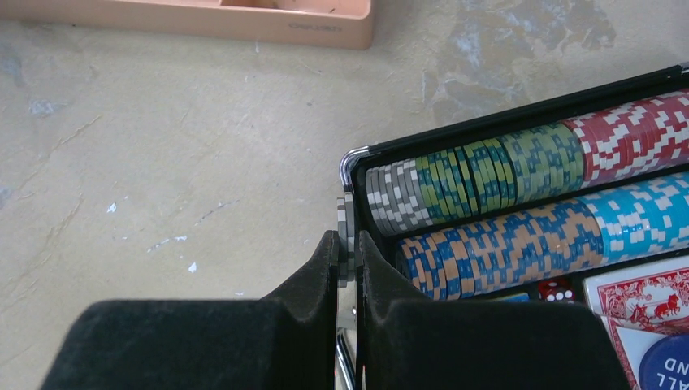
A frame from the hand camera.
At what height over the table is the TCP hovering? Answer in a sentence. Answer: To bring its tips level with the table, the hand must descend 8.3 centimetres.
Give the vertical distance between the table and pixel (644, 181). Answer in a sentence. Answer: Measured up from the table, pixel (644, 181) is at 3.1 centimetres.
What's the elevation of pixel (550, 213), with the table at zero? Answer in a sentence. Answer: Measured up from the table, pixel (550, 213) is at 4.0 centimetres.
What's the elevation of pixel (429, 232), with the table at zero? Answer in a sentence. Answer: Relative to the table, the height of pixel (429, 232) is 2.8 centimetres.
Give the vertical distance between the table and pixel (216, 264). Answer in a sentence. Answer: Relative to the table, the height of pixel (216, 264) is 0.0 centimetres.
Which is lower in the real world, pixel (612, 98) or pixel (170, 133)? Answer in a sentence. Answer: The one that's lower is pixel (170, 133).
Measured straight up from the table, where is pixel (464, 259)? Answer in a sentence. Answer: Pixel (464, 259) is 4.6 centimetres above the table.
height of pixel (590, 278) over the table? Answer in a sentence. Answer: Relative to the table, the height of pixel (590, 278) is 2.5 centimetres.
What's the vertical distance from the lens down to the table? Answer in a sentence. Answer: The camera is 23.2 centimetres above the table.
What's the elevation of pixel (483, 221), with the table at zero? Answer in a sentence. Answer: Measured up from the table, pixel (483, 221) is at 3.2 centimetres.
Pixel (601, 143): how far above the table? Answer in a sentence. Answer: Pixel (601, 143) is 4.7 centimetres above the table.
